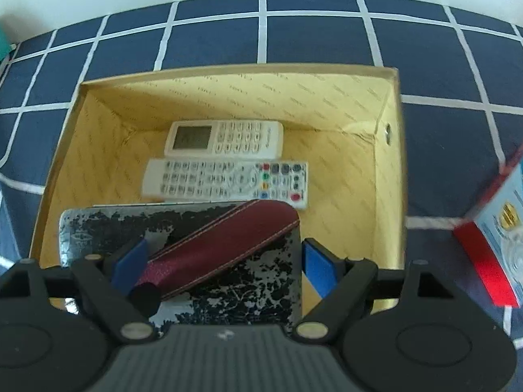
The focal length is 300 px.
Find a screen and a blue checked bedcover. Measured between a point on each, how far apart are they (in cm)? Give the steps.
Screen: pixel (193, 137), depth ≈ 33.0 cm
Blue checked bedcover: pixel (307, 27), depth ≈ 37.4 cm
Gap in the image plane ≈ 22.4 cm
Depth gap = 37.4 - 33.0 = 4.4 cm
Straight-line distance = √(gap in the image plane² + depth gap²) = √(22.4² + 4.4²) = 22.8 cm
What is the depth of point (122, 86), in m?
0.289
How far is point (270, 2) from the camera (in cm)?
40.8
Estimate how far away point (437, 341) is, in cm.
4.4
